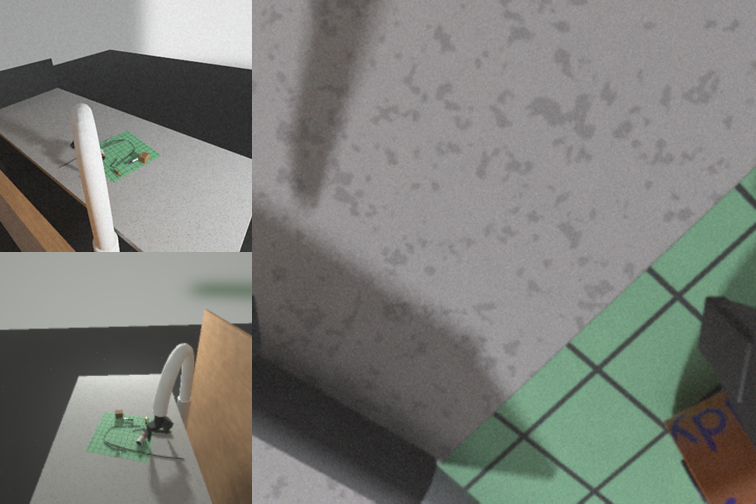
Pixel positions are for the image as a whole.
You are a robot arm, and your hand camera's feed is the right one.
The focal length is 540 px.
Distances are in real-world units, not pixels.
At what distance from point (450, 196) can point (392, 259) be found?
0.075ft

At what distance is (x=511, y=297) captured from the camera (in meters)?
0.146

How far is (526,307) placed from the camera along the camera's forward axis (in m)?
0.147

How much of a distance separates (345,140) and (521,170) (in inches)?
1.73

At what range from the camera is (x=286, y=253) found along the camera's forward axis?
139 mm

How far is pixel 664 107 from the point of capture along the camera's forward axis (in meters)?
0.132

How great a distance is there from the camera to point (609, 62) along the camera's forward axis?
12.8 centimetres

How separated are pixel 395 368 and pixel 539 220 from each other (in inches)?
2.29

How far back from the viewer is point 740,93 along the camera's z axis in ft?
0.434

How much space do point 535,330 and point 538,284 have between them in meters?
0.014

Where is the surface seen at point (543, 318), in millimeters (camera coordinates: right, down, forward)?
(11, 18, 148)

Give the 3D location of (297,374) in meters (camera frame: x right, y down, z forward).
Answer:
(-0.058, 0.035, 0.150)

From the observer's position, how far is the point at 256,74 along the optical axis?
0.409 feet

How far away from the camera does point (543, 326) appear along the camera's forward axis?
0.149 m

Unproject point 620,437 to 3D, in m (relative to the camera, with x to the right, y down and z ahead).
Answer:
(0.034, 0.055, 0.162)

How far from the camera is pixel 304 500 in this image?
164 mm
